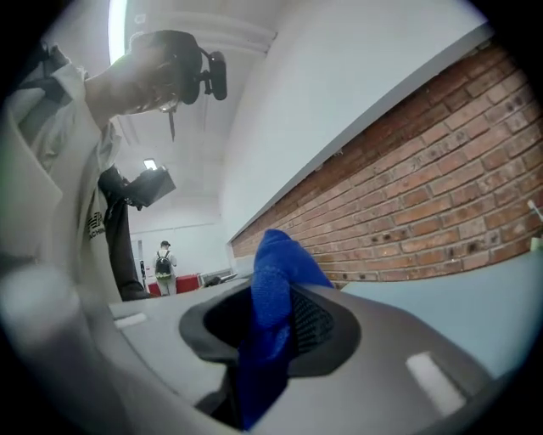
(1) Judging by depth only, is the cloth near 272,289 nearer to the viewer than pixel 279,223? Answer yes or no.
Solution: Yes
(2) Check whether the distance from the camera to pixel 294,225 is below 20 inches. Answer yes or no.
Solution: No
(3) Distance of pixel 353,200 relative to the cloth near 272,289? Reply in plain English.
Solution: It comes to 25.2 inches.
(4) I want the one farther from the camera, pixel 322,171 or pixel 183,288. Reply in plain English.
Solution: It's pixel 183,288.
